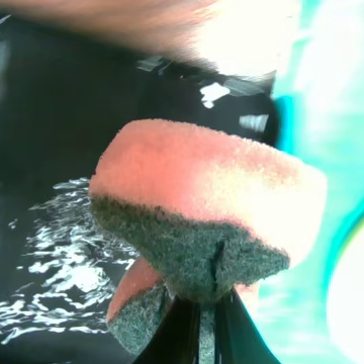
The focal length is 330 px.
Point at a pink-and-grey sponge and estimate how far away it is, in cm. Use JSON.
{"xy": [205, 203], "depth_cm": 7.2}
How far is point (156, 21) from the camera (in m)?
0.187
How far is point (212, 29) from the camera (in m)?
0.191
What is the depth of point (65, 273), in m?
0.242
